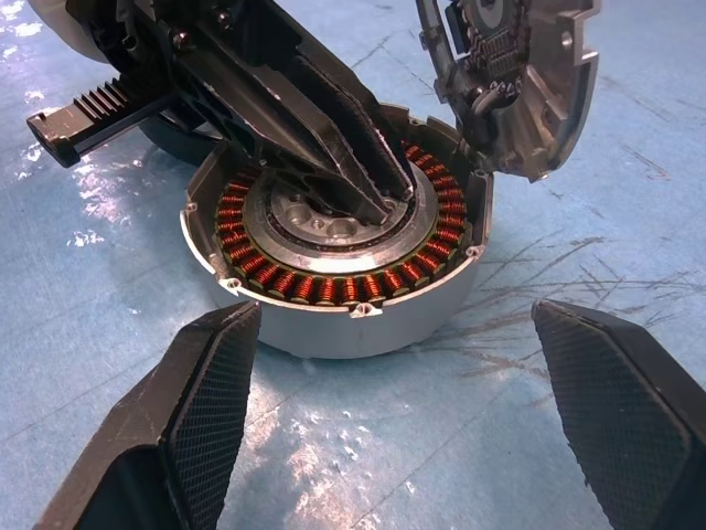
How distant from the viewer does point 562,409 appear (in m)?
0.094

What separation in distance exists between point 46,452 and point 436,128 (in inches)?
6.06

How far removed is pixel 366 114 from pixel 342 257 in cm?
4.4

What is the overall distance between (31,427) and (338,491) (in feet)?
0.287

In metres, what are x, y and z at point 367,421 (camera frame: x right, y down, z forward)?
(0.005, 0.043, 0.121)

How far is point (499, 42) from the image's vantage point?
108 mm

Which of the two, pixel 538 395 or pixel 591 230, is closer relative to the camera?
pixel 538 395

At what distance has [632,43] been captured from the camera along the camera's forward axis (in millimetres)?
267

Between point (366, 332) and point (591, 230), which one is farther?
point (591, 230)

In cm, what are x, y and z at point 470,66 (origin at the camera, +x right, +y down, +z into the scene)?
(3.5, -5.8, 12.6)

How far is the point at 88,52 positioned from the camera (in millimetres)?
139

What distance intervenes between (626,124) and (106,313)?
24.4 centimetres

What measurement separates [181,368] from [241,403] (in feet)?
0.074

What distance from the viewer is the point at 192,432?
0.065 meters

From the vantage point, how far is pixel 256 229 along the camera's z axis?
130 mm

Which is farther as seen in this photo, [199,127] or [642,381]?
[199,127]

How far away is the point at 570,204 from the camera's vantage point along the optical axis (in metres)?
0.175

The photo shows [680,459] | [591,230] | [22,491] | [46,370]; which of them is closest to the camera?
[680,459]

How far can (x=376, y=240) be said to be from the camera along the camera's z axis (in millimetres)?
127

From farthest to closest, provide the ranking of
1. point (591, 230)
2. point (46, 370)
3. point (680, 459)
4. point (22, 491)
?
1. point (591, 230)
2. point (46, 370)
3. point (22, 491)
4. point (680, 459)

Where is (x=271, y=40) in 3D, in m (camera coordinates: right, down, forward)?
(-0.025, -0.072, 0.137)

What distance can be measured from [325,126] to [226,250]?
4.5 centimetres

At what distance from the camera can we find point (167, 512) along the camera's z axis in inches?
2.42
